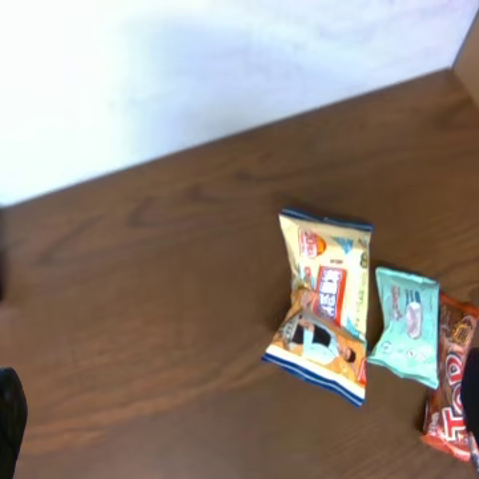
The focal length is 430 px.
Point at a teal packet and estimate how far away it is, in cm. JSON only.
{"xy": [403, 353], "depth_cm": 48.9}
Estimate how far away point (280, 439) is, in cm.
48.7
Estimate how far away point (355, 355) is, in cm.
48.5
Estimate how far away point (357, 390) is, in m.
0.483
